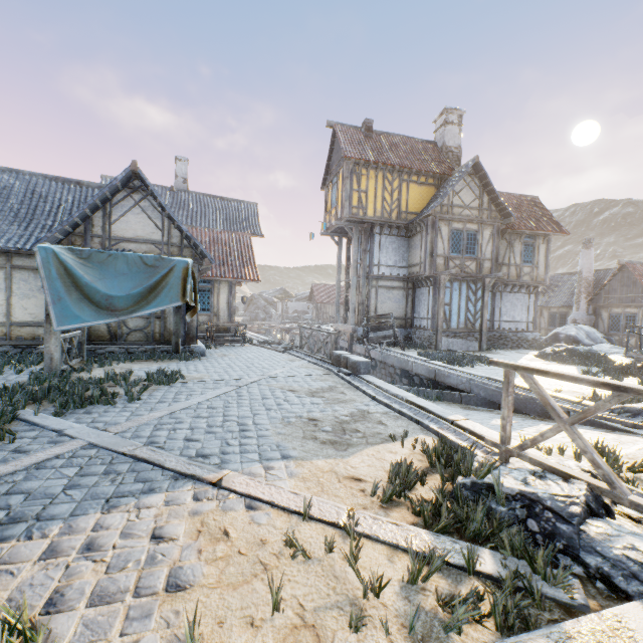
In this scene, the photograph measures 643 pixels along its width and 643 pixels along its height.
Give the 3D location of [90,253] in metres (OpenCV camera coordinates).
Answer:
(-5.53, -1.63, 7.71)

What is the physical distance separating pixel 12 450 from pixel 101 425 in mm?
1048

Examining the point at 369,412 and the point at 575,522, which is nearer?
the point at 575,522

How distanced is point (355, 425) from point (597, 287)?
29.3 metres

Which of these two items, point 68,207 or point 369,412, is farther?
point 68,207

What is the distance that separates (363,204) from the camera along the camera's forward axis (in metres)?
17.5

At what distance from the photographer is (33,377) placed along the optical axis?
6.88 meters

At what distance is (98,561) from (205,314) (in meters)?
15.3

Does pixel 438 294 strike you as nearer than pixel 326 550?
No

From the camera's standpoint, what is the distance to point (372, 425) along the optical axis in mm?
5426

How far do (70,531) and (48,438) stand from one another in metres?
2.43

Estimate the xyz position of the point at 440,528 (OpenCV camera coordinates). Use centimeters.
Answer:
(102, 178, 277)

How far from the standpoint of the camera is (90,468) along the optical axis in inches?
144

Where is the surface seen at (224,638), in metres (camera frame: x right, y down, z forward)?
(-0.56, 1.83, 1.85)

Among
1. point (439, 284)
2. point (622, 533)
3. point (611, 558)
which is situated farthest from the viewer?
point (439, 284)

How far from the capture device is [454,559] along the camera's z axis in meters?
2.47

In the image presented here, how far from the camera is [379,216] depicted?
17.8 metres

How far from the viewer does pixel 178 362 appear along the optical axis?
415 inches

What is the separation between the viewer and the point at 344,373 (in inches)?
374

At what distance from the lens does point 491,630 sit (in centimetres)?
190

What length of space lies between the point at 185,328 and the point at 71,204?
5.98 m

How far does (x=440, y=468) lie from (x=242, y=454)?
243 centimetres

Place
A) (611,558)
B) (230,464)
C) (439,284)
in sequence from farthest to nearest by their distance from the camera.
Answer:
(439,284) > (230,464) > (611,558)
